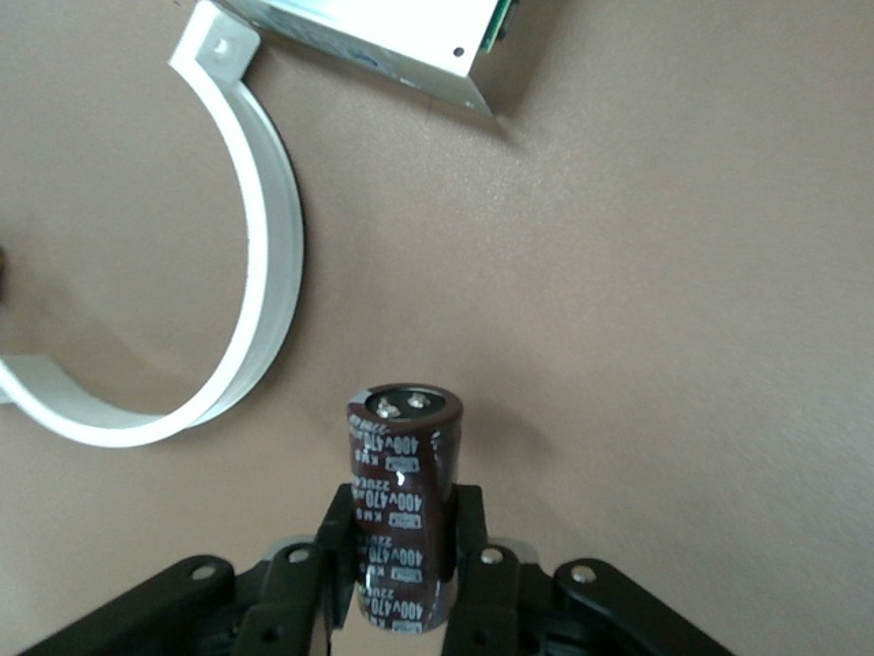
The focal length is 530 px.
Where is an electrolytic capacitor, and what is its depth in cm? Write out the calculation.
Pixel: (403, 499)
Opposite edges: (354, 508), (452, 508)
Size in the image = 452 - 354 = 98 px
Actual size ≈ 2.5 cm
Depth = focal length · actual size / size in the image = 530 · 2.5 / 98 = 13.5 cm
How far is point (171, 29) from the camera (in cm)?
20.7
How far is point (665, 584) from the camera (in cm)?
17.8
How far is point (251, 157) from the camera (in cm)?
17.6
